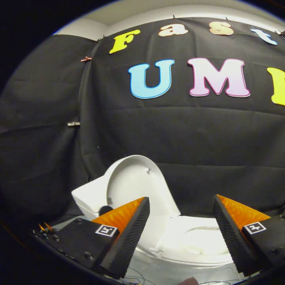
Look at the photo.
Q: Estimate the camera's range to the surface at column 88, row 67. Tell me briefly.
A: 95.4 cm.
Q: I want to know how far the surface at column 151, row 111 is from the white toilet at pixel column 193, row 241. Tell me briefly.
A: Approximately 86.5 cm.
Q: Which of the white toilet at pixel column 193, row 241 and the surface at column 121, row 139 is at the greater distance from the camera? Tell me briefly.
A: It would be the surface at column 121, row 139.
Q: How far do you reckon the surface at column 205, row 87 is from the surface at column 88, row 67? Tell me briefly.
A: About 107.5 cm.
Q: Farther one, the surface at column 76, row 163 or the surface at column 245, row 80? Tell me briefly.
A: The surface at column 76, row 163, I'd say.
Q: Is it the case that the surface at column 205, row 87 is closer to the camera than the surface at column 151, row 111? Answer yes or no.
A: Yes
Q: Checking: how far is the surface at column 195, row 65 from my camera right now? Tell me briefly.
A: 63.0 cm from the camera.
